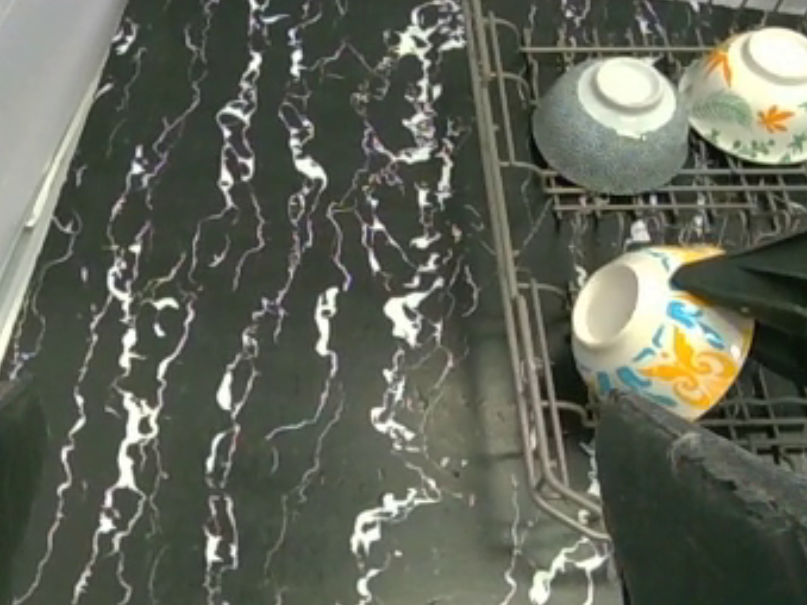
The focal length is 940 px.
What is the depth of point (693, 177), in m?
0.698
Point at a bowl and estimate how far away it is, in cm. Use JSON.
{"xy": [758, 94], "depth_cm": 67.9}
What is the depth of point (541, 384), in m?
0.605
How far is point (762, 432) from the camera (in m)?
0.593
